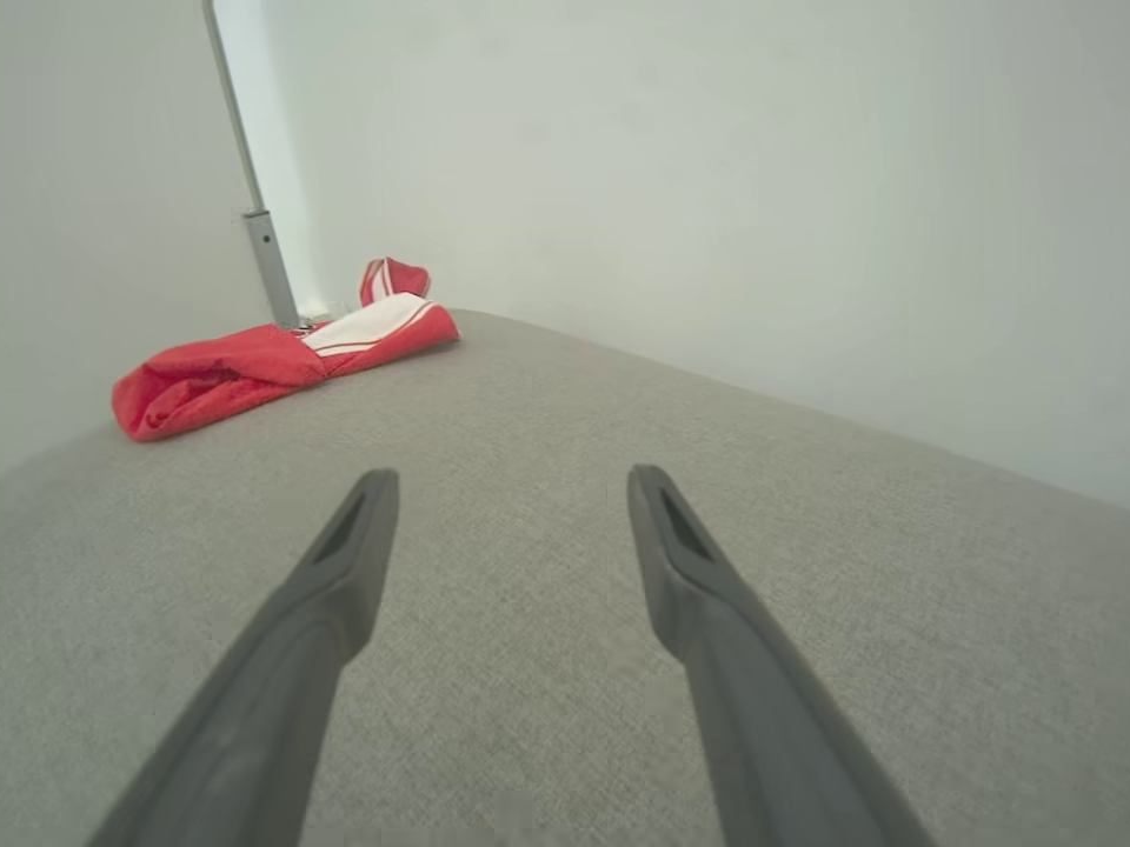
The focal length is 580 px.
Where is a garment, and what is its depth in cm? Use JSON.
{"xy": [272, 360], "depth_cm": 43.4}
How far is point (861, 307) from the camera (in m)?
0.492
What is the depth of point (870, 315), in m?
0.489
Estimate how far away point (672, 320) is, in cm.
62.3
